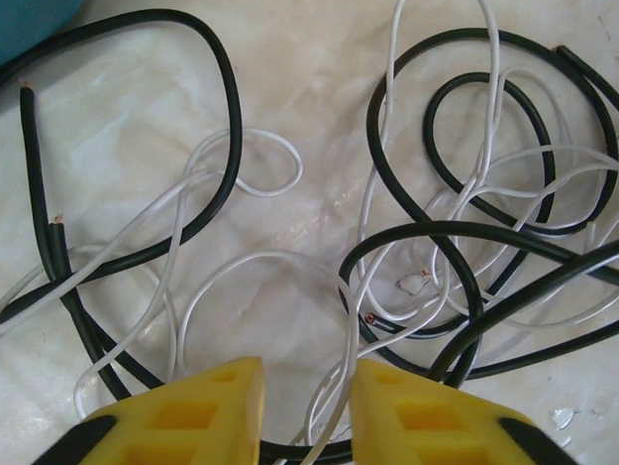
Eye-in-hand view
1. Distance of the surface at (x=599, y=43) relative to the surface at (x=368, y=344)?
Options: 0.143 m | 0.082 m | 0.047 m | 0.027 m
0.143 m
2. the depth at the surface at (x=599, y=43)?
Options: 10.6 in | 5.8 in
5.8 in
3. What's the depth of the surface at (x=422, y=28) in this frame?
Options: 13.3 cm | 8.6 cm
13.3 cm
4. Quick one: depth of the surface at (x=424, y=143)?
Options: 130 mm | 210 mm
130 mm
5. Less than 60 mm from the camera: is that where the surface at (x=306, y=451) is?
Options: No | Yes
No
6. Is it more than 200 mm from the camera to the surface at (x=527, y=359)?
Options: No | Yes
No
